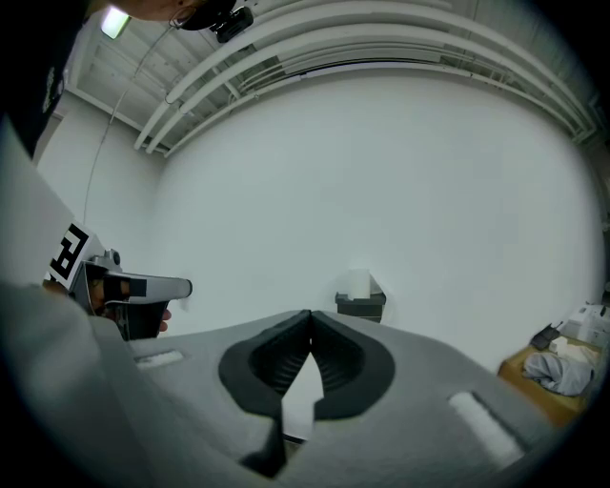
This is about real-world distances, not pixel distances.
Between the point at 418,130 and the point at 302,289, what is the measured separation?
0.977 meters

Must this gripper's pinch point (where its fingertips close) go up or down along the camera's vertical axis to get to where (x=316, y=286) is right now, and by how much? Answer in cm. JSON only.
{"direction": "down", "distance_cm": 13.0}

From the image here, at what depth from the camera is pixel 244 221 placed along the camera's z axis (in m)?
0.737

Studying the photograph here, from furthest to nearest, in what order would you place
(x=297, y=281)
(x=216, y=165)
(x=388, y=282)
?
(x=216, y=165) → (x=297, y=281) → (x=388, y=282)

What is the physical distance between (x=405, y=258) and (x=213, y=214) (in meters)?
1.066

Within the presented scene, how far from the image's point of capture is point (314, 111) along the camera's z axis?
2.374 feet

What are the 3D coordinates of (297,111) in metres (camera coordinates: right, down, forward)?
(-0.057, -0.863, 0.765)

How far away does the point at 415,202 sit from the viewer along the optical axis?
491mm

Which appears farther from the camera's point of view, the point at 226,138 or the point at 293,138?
the point at 226,138

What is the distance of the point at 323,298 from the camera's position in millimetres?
553

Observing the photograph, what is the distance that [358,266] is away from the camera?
52.9cm

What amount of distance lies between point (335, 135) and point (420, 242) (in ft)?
2.139

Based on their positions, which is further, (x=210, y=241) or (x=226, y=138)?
(x=226, y=138)

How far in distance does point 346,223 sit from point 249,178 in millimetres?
621

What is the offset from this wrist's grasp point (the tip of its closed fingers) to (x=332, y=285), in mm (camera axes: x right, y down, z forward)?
(109, 121, 444)

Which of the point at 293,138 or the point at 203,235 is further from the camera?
the point at 203,235

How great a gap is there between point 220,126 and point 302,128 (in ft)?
3.274

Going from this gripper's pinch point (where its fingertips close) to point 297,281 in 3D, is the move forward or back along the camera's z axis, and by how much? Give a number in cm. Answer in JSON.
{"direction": "forward", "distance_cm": 49.1}

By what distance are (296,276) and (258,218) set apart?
0.352m

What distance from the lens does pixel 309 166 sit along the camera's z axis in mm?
665

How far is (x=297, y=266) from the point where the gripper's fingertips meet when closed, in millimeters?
504

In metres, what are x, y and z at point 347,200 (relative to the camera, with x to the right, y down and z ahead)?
(0.172, -0.173, 0.581)

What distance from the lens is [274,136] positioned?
2.555 ft

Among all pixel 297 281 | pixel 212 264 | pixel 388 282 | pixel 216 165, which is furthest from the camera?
pixel 216 165

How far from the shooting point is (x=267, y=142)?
790 millimetres

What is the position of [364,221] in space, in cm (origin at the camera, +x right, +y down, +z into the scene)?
(23.1, -8.0, 54.7)

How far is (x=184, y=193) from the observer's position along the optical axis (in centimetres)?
104.7
